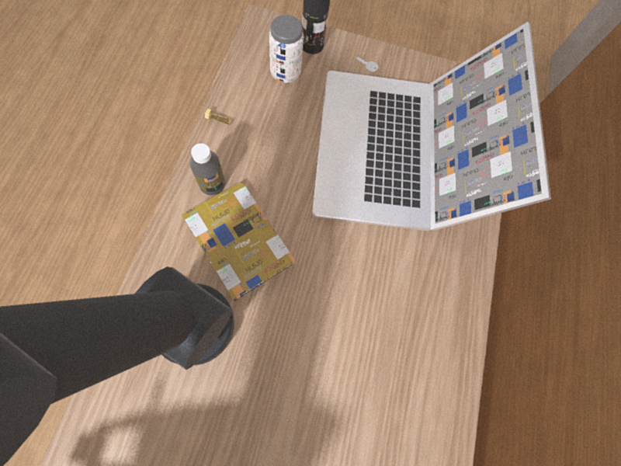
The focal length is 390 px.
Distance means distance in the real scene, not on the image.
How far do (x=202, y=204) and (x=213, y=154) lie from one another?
10.2 cm

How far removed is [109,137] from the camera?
64.51 inches

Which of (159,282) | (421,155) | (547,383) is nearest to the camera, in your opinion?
(159,282)

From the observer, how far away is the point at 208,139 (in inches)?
30.84

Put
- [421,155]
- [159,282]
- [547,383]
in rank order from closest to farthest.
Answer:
1. [159,282]
2. [547,383]
3. [421,155]

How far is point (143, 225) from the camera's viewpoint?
1.525 m

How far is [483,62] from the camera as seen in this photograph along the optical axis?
2.461 feet

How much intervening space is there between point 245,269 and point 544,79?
1.969 meters

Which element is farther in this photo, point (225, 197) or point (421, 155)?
point (421, 155)

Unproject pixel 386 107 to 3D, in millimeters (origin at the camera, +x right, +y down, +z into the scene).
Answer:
(163, -268, 828)

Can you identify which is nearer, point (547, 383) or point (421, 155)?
point (547, 383)

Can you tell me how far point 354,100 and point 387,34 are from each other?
136.0 centimetres

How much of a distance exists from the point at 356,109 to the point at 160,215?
1.485 ft

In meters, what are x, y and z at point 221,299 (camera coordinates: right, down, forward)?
(-0.148, 0.111, 0.647)

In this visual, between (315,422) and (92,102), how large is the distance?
1674 mm

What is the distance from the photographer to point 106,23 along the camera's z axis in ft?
6.016

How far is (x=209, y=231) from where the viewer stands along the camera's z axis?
27.66 inches

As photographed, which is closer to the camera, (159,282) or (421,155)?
(159,282)

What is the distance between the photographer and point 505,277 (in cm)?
88.4

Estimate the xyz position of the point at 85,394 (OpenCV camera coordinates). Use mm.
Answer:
(-358, 256, 616)

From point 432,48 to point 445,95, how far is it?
4.389 ft

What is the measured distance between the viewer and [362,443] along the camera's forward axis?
0.624 m

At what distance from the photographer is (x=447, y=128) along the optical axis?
2.556 ft
